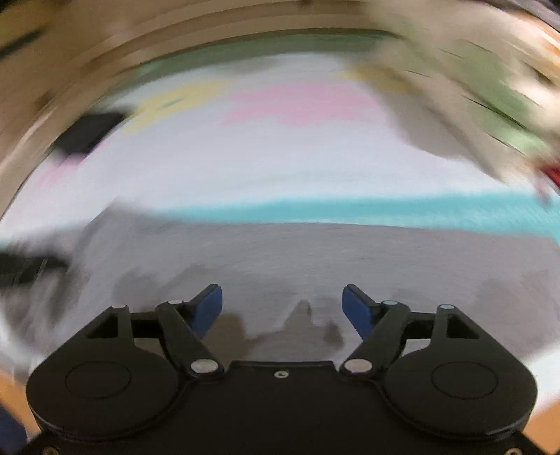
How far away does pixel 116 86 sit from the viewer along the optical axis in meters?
0.88

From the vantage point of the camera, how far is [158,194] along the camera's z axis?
36.1 centimetres

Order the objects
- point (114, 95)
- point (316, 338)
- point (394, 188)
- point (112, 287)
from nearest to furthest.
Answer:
point (316, 338) → point (112, 287) → point (394, 188) → point (114, 95)

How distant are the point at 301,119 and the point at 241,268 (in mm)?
306

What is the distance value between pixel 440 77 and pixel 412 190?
0.21 m

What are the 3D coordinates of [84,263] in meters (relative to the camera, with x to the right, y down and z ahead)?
(-0.273, 0.037, 0.277)

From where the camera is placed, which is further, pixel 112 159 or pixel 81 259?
pixel 112 159

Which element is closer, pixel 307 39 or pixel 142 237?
pixel 142 237

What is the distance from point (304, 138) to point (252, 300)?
275 mm

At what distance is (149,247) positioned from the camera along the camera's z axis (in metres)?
0.28

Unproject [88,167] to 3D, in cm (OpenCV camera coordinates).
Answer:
(-46.6, -16.2, 47.3)

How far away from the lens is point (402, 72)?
40.6 cm

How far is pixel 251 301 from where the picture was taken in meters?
0.23

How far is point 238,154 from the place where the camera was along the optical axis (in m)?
0.39

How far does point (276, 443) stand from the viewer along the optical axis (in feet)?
0.12

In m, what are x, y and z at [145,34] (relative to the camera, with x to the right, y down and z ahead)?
(-0.680, -0.979, 0.841)

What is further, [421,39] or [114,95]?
[114,95]

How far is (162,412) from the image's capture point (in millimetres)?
40

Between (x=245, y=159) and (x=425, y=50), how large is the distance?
1.133 feet

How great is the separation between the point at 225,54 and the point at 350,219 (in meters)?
0.91

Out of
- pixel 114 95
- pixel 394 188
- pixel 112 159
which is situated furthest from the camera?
pixel 114 95

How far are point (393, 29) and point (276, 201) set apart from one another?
1.490ft

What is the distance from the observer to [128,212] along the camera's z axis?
0.35 m
